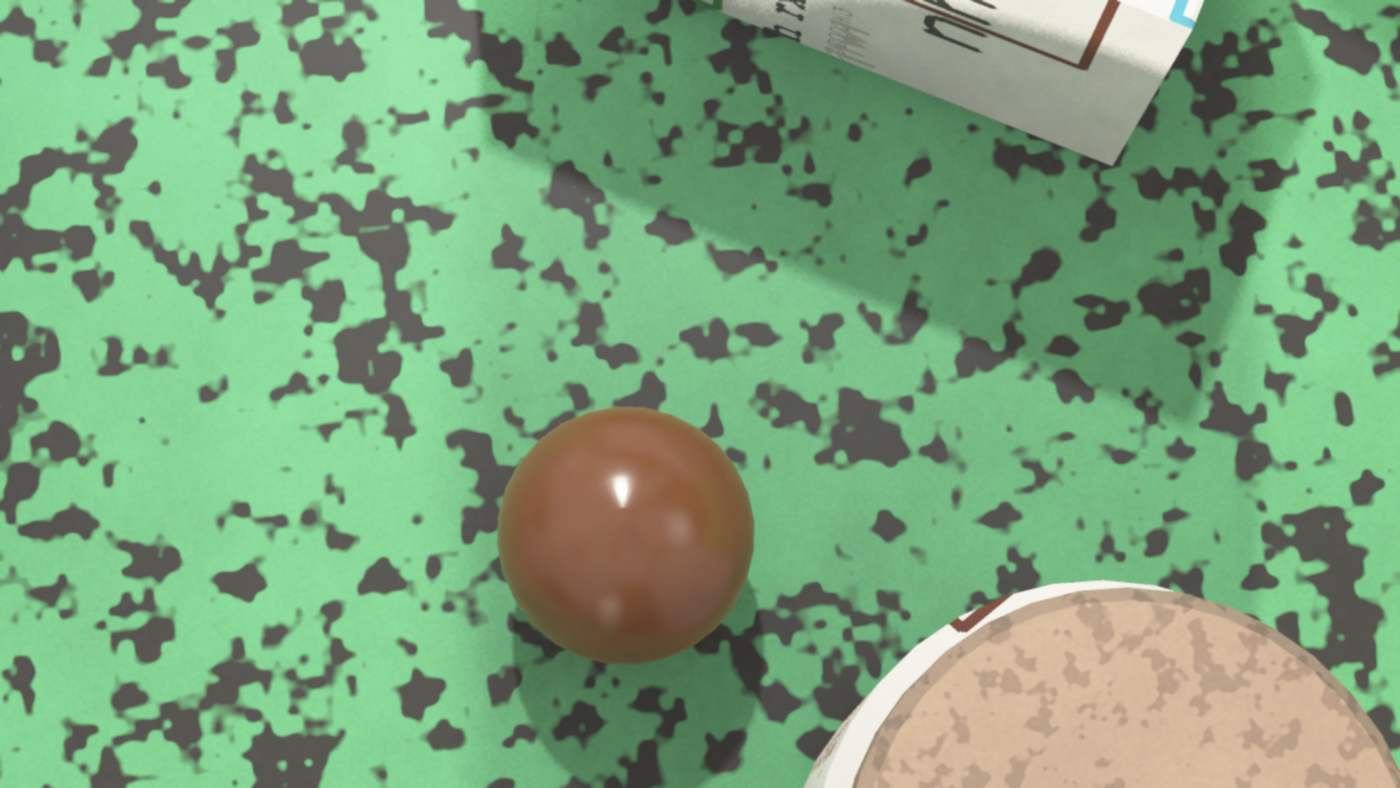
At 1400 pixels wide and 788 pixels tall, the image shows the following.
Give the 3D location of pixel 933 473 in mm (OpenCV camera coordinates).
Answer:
(41, 14, 418)

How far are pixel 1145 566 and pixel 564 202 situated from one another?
122 mm

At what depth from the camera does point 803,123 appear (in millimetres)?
432

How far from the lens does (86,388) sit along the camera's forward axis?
0.420m

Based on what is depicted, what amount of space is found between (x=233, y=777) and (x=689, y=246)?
0.403ft

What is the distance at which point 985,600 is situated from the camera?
413 mm

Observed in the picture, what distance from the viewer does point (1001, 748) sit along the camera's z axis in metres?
0.302

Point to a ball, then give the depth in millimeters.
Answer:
(626, 535), 372 millimeters

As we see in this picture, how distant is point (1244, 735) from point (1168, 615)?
1.8cm

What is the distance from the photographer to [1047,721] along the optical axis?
11.91 inches

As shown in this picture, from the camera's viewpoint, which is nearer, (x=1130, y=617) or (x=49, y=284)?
(x=1130, y=617)

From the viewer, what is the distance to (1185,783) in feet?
0.988

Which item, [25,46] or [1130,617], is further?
[25,46]

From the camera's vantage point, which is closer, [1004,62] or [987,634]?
[987,634]

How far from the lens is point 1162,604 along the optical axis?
0.306 m

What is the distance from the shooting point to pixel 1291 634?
1.354 ft

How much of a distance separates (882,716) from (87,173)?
0.193 meters

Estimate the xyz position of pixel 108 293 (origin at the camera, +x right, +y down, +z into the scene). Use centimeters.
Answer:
(-10.6, -1.8, 42.4)
